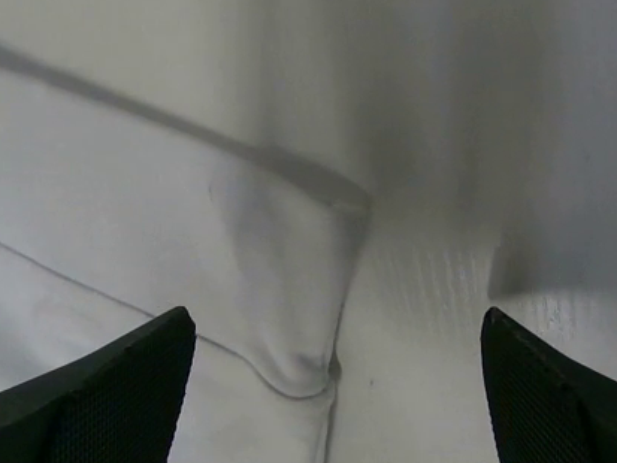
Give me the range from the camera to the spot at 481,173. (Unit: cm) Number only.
13.7
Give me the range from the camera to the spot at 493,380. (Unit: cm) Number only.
12.8
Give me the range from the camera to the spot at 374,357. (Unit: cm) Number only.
17.7
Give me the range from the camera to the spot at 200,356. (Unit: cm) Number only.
20.7
